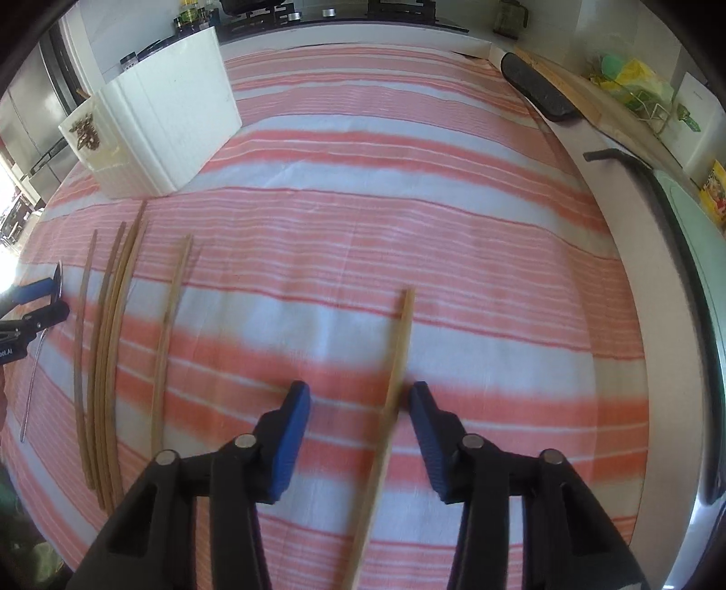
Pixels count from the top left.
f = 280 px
(1) How far back from the lens is the lone chopstick located at (x=395, y=372)?
Solution: 12.6 cm
(2) Camera-to-pixel (x=297, y=246) range?
Solution: 15.5 cm
(3) From where the camera stands, is pixel (x=504, y=465) or the holder located at (x=158, y=132) closer?
Solution: Pixel (x=504, y=465)
(4) In this picture, how far from the camera is pixel (x=138, y=306)?
Solution: 14.5 cm
(5) In this picture, how far from the camera is pixel (x=409, y=198)?
Solution: 16.7 cm
(6) Can you measure the lone chopstick located at (x=395, y=372) to the holder located at (x=158, y=132)?
Solution: 23.6 cm
